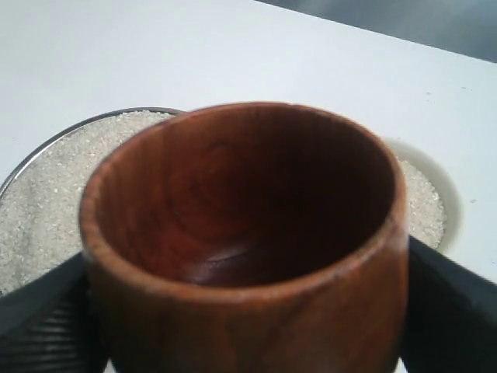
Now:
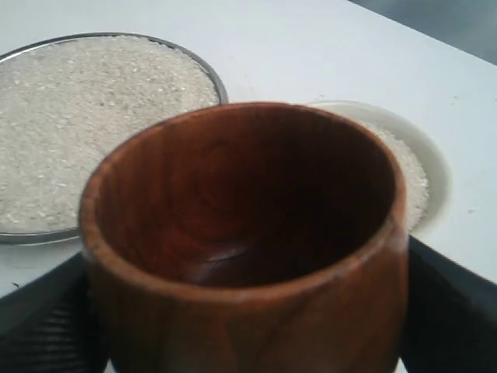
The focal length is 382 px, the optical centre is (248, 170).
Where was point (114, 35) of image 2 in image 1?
[119, 114]
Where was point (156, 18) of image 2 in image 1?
[141, 77]
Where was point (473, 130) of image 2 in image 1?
[453, 123]
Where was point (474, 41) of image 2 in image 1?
[424, 16]
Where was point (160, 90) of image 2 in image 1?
hidden
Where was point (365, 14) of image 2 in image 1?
[328, 26]
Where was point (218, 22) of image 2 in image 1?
[199, 67]
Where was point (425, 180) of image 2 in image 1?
[434, 193]
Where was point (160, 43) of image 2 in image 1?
[163, 112]
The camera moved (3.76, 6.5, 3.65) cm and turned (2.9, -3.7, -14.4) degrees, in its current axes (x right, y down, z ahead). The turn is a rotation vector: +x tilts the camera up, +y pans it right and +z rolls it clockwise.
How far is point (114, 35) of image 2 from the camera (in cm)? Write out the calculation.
In image 1: (119, 114)
Lens distortion: small
Corrected for the turn = (119, 114) rotated by (-2.9, 3.7, 14.4) degrees = (162, 108)
Disparity in y = 108 - 35 = 73 px
Pixels from centre = 108 - 170 = -62 px
Depth = (focal length · move down - pixels from centre · move ahead) / disparity = (382 · 6.5 - (-62) · 3.65) / 73 = (2483 - (-226.3)) / 73 = 2709.3 / 73 = 37.1 cm
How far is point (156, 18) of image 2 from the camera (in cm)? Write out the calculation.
In image 1: (141, 77)
Lens distortion: small
Corrected for the turn = (141, 77) rotated by (-2.9, 3.7, 14.4) degrees = (191, 78)
Disparity in y = 78 - 18 = 60 px
Pixels from centre = 78 - 170 = -92 px
Depth = (focal length · move down - pixels from centre · move ahead) / disparity = (382 · 6.5 - (-92) · 3.65) / 60 = (2483 - (-335.8)) / 60 = 2818.8 / 60 = 47.0 cm
